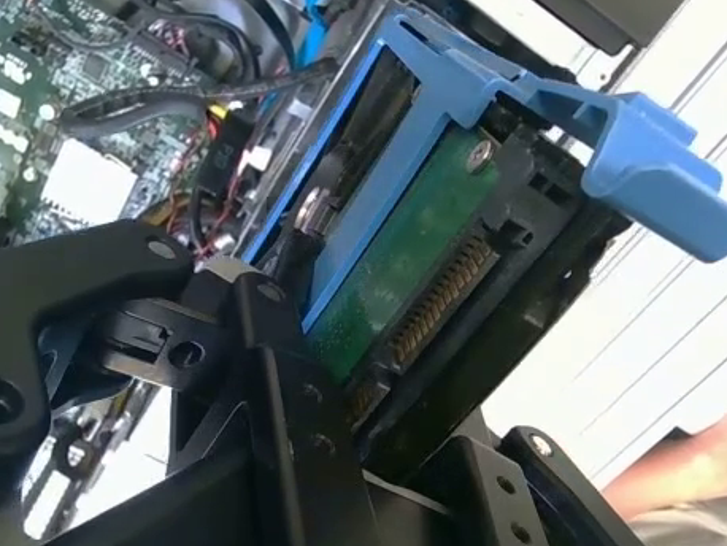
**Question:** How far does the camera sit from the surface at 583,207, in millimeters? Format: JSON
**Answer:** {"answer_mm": 94}

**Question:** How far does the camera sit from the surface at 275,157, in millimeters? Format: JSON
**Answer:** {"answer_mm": 295}

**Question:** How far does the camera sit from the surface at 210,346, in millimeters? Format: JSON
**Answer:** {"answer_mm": 107}

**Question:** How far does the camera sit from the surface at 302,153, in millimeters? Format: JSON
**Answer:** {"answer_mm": 239}

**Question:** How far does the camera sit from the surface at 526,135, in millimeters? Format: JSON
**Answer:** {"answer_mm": 100}

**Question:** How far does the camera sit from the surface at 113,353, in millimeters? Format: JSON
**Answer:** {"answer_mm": 101}

